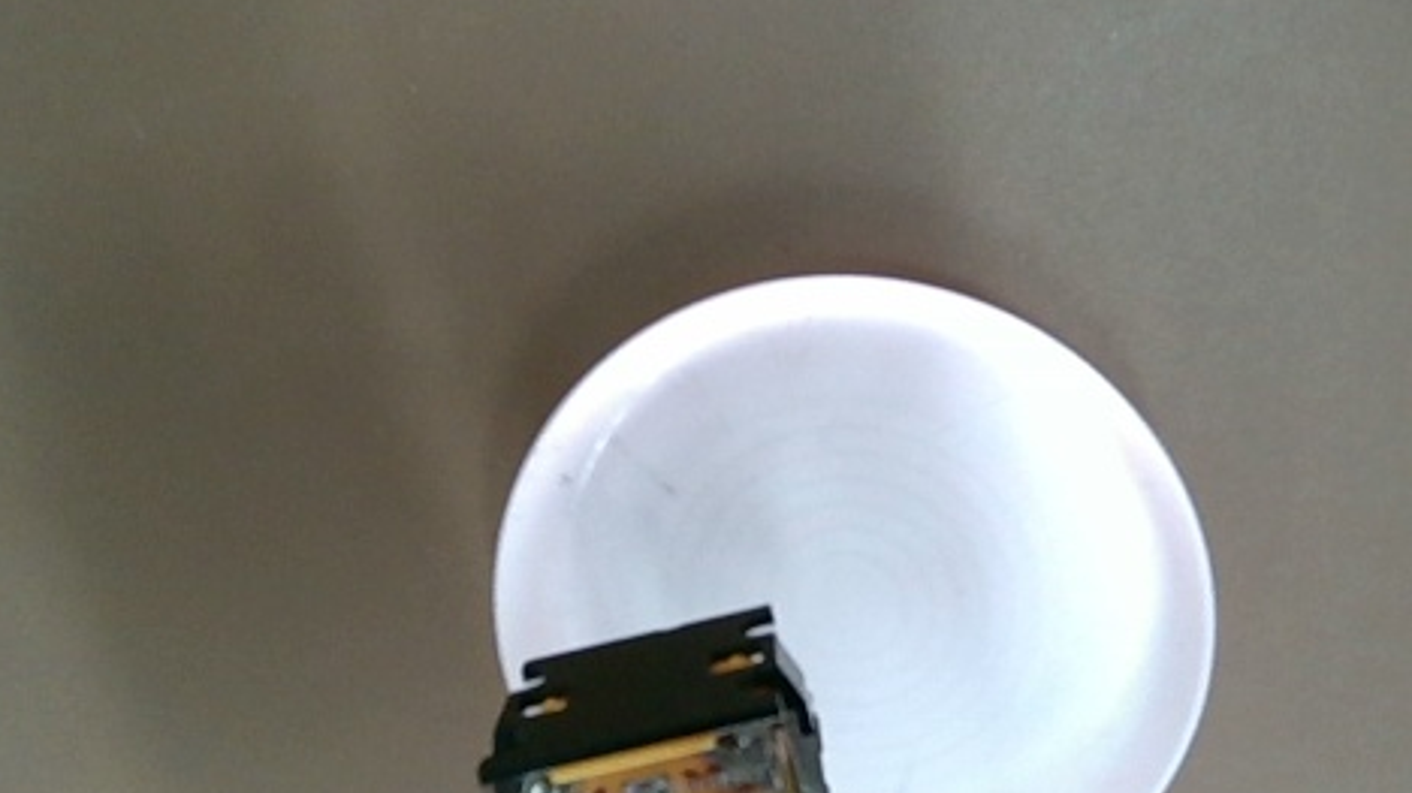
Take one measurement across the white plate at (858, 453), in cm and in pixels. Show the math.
True span ≈ 18.0 cm
Edges: (571, 394), (1189, 736)
Span in the image = sqrt((1189 - 571)^2 + (736 - 394)^2) = 706 px
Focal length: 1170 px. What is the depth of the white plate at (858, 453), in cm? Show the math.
Depth = focal length * true span / span in the image = 1170 * 18.0 / 706 = 29.8 cm
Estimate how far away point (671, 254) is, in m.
0.298
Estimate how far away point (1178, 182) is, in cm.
27.9
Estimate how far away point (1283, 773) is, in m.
0.316
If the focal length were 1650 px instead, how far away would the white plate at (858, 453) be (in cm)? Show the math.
Depth = focal length * true span / span in the image = 1650 * 18.0 / 706 = 42.1 cm
